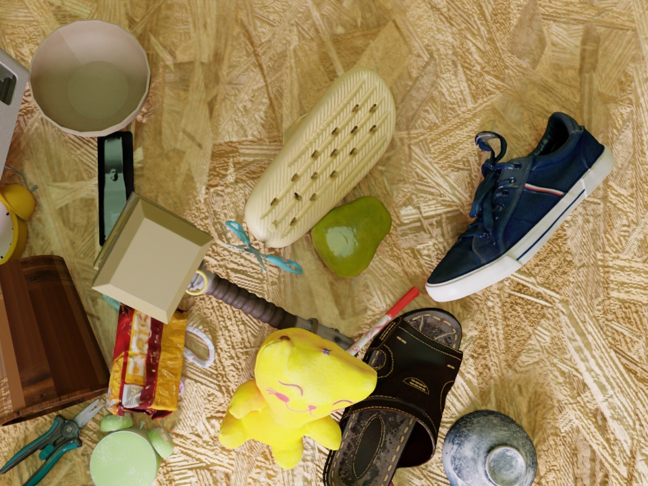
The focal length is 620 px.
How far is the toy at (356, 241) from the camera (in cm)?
77.9
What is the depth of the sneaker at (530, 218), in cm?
76.2
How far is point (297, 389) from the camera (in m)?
0.653
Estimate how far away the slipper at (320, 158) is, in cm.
77.5
